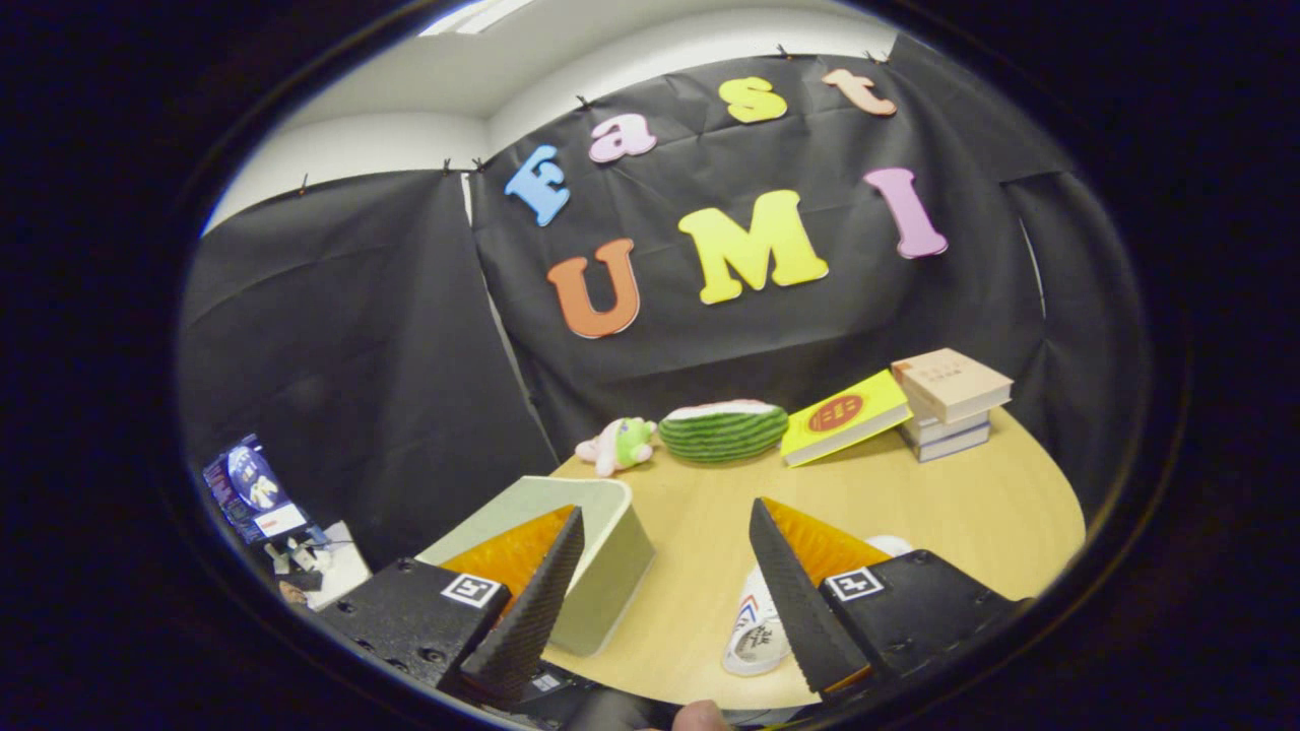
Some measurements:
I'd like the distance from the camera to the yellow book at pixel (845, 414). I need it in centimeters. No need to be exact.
Approximately 59 cm.
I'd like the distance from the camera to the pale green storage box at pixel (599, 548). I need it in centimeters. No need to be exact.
Approximately 33 cm.
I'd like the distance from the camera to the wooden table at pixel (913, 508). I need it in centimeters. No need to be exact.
Approximately 35 cm.
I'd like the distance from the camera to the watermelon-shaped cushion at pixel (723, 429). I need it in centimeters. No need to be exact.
Approximately 66 cm.
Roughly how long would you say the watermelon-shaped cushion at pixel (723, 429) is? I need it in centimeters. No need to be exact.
Somewhere around 29 cm.
